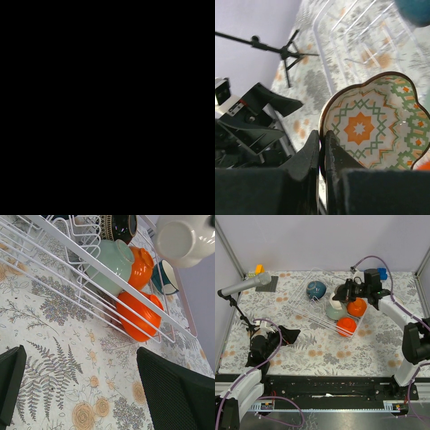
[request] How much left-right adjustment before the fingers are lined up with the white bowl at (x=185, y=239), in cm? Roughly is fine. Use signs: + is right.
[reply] +14
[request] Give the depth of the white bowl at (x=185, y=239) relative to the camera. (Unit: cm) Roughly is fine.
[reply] 26
